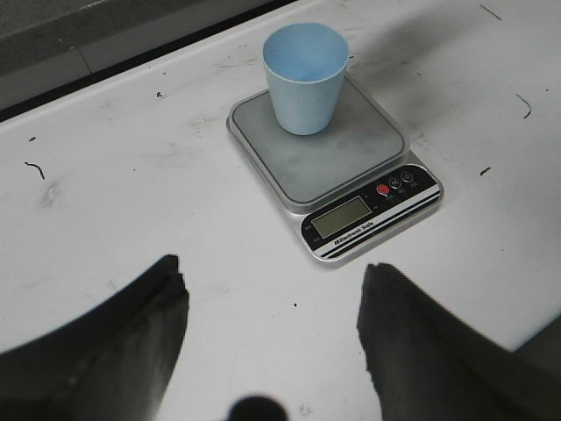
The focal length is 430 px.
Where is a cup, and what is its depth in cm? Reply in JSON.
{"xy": [304, 54], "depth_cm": 40.3}
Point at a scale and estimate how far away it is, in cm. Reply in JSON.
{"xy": [349, 183], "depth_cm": 39.9}
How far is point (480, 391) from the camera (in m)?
0.067
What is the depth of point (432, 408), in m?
0.082
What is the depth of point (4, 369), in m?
0.065
